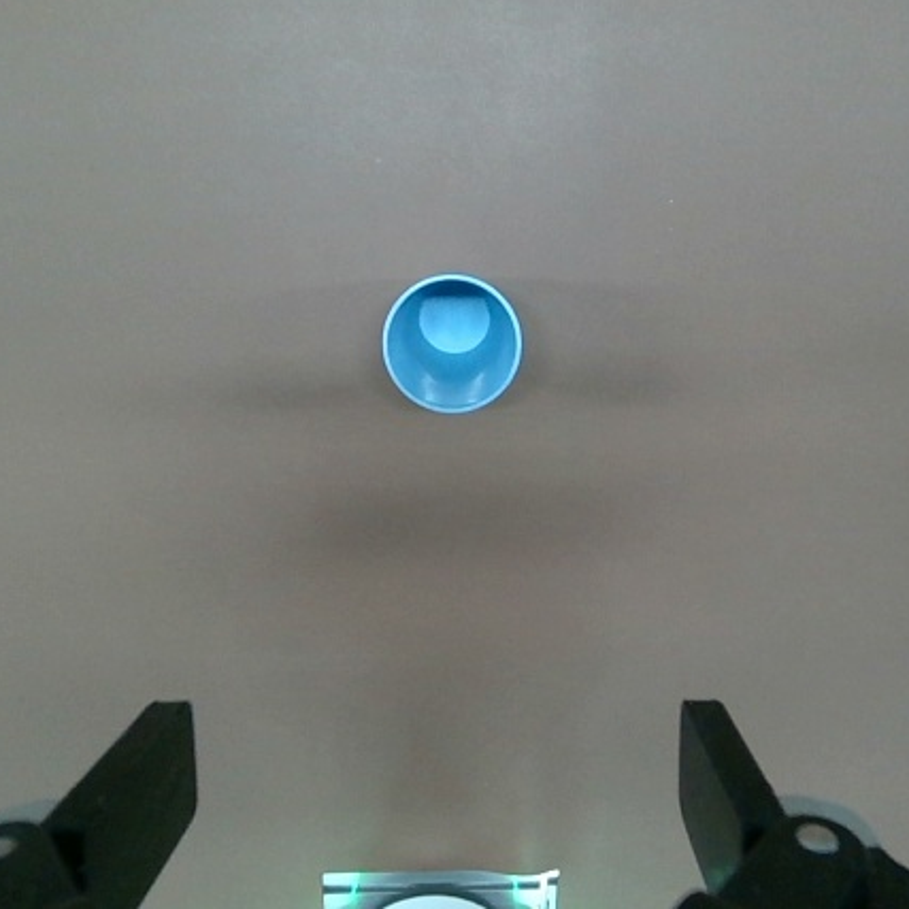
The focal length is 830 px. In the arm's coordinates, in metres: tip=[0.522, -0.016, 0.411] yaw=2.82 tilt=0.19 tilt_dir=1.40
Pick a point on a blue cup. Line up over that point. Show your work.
Blue cup: at (454, 335)
Going straight down, the gripper lands at: (457, 331)
Offset right in the image ≈ -0.002 m
Offset up in the image ≈ -0.003 m
Image right, in the arm's axes = (cos(yaw), sin(yaw)) = (cos(2.82), sin(2.82)) = (-0.949, 0.316)
Image up, in the arm's axes = (-sin(yaw), cos(yaw)) = (-0.316, -0.949)
Move = offset right * image right + offset up * image up = -0.002 * (-0.949, 0.316) + (-0.003) * (-0.316, -0.949) = (0.003, 0.002) m
Goal = tip + move = (0.522, -0.016) + (0.003, 0.002) = (0.525, -0.014) m
Length of the move = sqrt(0.003^2 + 0.002^2) = 0.004 m
Lined up before the move (within 0.02 m)? 0.004 < 0.02, so yes
